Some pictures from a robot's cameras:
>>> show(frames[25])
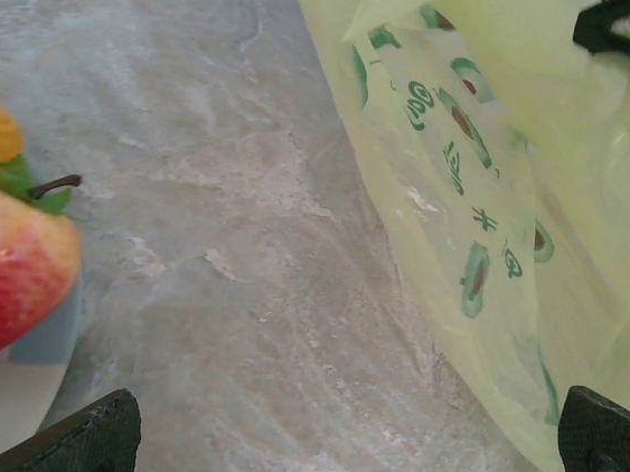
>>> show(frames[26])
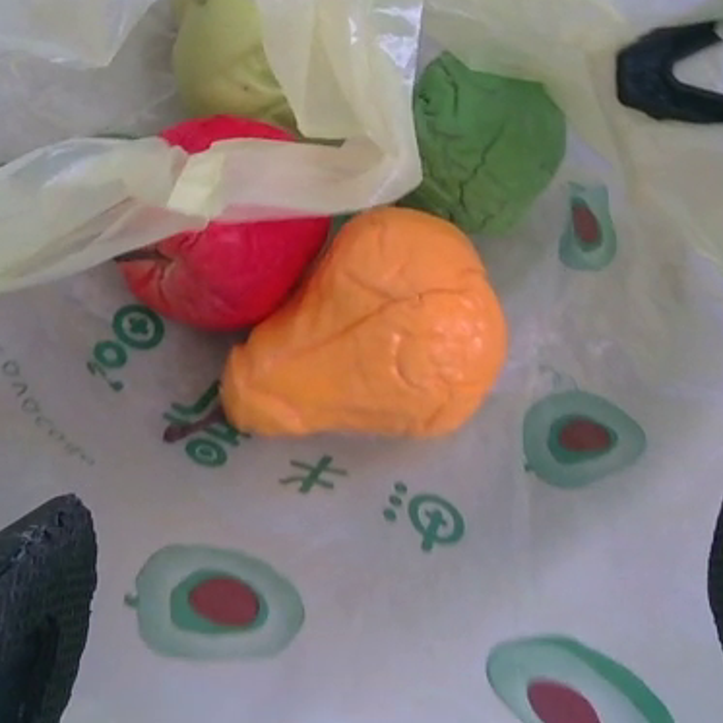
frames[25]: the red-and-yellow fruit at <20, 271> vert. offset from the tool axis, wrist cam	0.002 m up
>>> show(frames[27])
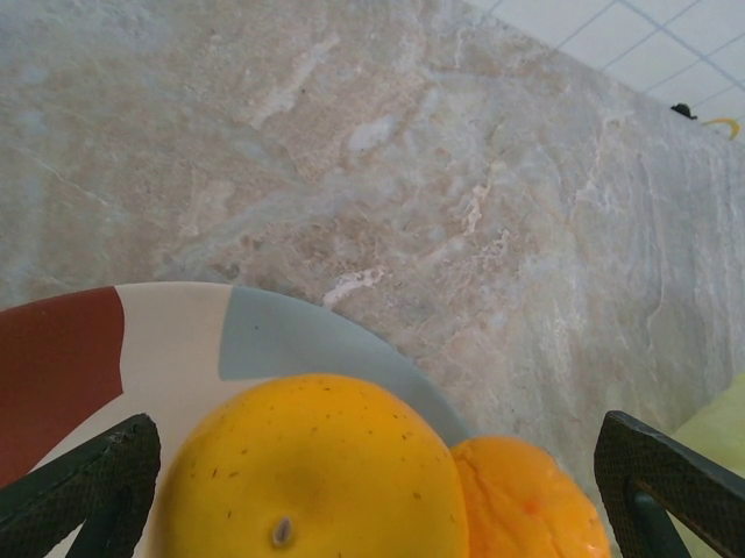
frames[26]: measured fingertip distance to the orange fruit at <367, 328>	0.123 m
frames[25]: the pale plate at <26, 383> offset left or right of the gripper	0.124 m to the left
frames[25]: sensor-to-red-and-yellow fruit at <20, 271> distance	0.148 m
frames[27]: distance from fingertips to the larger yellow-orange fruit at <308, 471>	0.016 m
